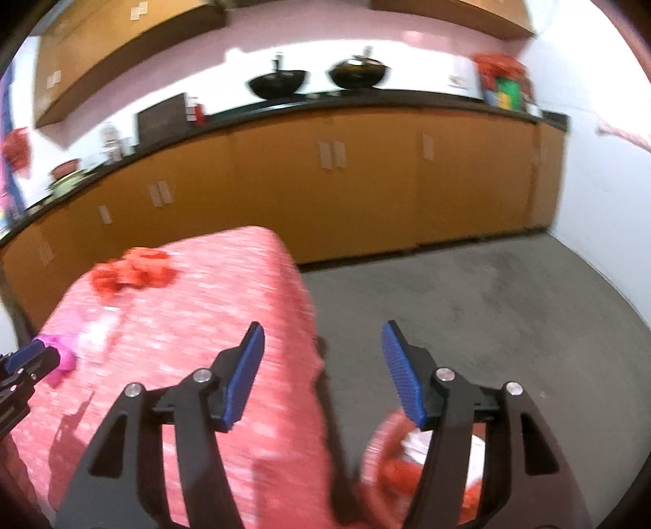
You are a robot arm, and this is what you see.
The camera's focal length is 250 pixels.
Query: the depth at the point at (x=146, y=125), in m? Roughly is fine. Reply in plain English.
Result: 1.10 m or so.
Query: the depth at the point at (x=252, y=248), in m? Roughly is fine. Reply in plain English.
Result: 0.40 m or so.
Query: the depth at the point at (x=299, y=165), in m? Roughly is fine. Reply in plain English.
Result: 0.92 m or so.
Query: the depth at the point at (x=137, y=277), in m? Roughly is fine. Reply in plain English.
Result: 0.32 m or so.
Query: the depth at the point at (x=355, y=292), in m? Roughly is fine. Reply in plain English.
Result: 1.04 m or so.
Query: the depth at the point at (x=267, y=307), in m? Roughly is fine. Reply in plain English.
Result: 0.29 m or so.
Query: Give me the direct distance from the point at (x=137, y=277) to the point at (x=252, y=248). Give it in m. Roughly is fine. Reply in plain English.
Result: Somewhere around 0.20 m.
